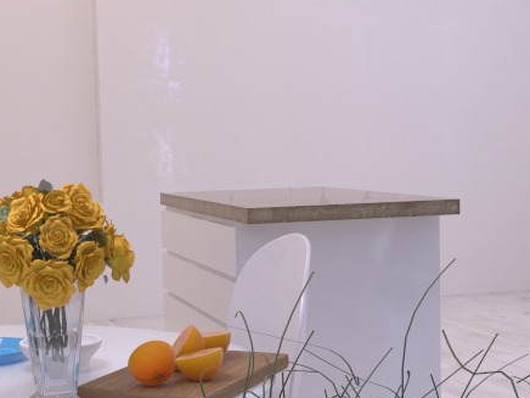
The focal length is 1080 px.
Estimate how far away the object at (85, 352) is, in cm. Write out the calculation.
Edge pixels: (21, 350), (101, 343)
Physical span ≈ 14.4 cm
Apparent span = √((101 − 21)² + (350 − 343)²) = 80 px
Depth = focal length × physical span / apparent span = 1080 × 14.4 / 80 = 194.4 cm
